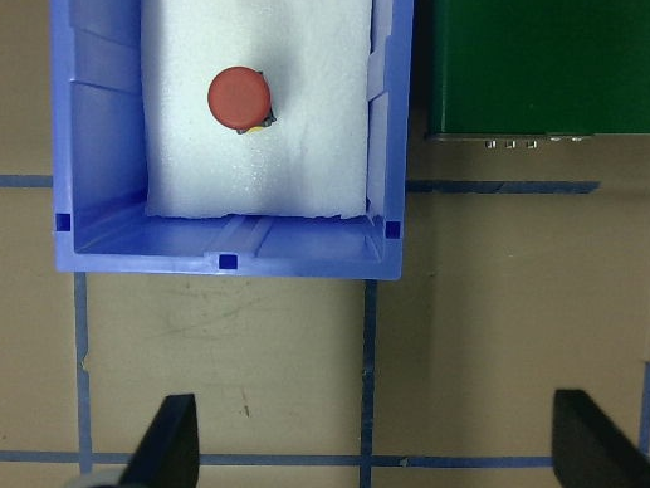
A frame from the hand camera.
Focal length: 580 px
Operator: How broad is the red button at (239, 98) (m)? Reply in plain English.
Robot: The estimated width of the red button at (239, 98) is 0.037 metres.
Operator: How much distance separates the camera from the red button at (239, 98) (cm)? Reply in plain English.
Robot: From where the picture was taken, the red button at (239, 98) is about 35.1 centimetres away.
